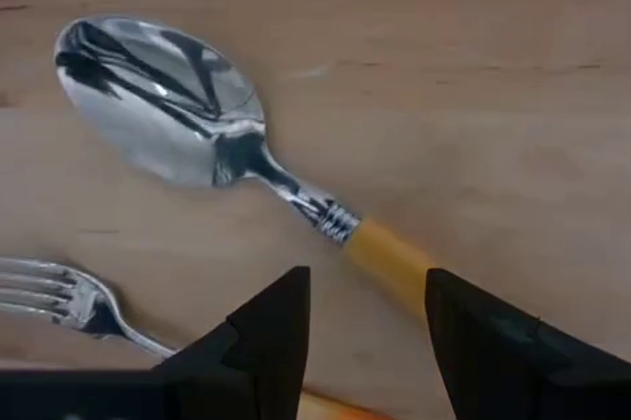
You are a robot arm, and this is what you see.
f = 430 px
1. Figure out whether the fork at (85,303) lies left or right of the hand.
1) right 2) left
2
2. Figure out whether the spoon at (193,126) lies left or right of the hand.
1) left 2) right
1
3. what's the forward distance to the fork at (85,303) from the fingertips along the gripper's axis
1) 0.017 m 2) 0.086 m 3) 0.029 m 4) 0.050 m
3
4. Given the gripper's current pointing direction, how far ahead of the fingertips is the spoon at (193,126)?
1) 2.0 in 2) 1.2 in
2
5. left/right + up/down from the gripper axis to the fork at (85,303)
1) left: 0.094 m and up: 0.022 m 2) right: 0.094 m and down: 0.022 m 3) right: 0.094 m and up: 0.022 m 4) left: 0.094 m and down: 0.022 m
4
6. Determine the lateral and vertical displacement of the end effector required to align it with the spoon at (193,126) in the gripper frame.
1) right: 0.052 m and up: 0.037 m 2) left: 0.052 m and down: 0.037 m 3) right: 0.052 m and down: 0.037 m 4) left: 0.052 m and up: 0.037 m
4
